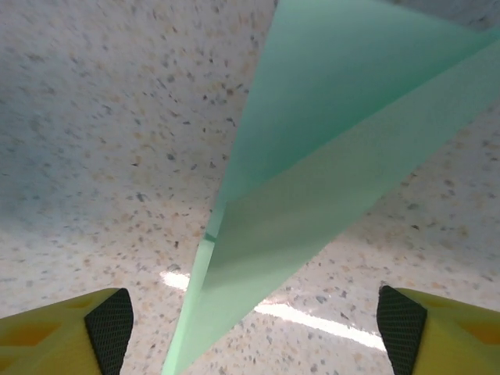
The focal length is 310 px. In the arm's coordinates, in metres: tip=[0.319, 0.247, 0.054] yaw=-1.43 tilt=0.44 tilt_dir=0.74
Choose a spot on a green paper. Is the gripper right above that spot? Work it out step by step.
Green paper: pixel (365, 85)
Where the gripper would land: (280, 259)
Offset right in the picture ≈ 0.033 m
Offset up in the picture ≈ 0.072 m
Picture right, in the arm's axes = (cos(yaw), sin(yaw)) = (cos(-1.43), sin(-1.43)) = (0.140, -0.990)
Picture up, in the arm's axes = (-sin(yaw), cos(yaw)) = (0.990, 0.140)
Move = offset right × picture right + offset up × picture up = 0.033 × (0.140, -0.990) + 0.072 × (0.990, 0.140) = (0.076, -0.023) m
New position = tip + move = (0.319, 0.247) + (0.076, -0.023) = (0.395, 0.224) m
Length of the move = √(0.076² + (-0.023)²) = 0.079 m
Lined up (within 0.02 m)? 0.079 ≥ 0.02, so no
